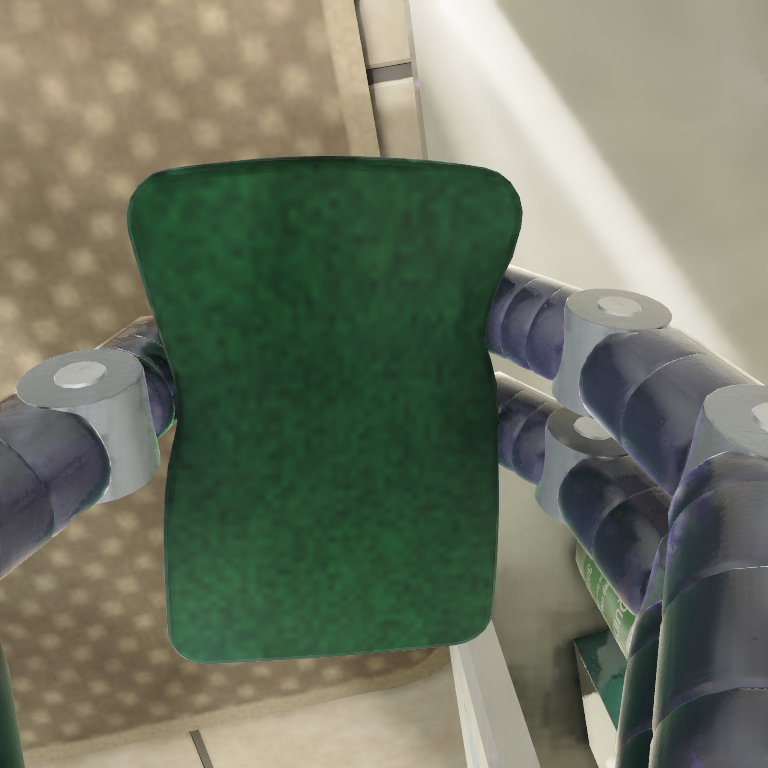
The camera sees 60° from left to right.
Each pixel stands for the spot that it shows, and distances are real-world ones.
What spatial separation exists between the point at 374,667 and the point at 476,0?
45.1 cm

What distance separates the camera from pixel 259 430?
0.113 metres

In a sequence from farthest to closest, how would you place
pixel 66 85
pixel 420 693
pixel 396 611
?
pixel 420 693 > pixel 66 85 > pixel 396 611

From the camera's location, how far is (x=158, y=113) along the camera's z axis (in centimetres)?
33.9

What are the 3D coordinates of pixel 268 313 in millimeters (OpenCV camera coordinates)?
(-19, -11, 107)

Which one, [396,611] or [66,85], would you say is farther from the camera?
[66,85]

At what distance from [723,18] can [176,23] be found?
0.245m

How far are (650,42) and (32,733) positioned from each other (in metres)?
0.597

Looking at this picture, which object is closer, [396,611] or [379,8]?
[396,611]

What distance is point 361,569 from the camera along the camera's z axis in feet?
0.416

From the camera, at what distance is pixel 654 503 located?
0.319 feet

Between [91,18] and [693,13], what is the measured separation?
270 millimetres

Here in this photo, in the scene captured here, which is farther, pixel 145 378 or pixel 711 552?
pixel 145 378

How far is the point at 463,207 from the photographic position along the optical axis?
105 mm

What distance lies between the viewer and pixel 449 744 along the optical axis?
564mm

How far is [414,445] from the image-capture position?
11.9 cm

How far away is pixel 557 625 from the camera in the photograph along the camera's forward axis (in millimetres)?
358

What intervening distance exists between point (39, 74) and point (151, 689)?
0.420 m

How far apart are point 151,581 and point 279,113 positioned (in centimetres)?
31.8

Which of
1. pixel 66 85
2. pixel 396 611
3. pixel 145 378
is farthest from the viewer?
pixel 66 85

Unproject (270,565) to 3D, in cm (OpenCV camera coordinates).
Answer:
(-2.1, 3.4, 12.3)

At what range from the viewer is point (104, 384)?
0.100 meters

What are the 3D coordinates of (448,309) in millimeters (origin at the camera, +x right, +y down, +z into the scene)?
(11, -13, 111)
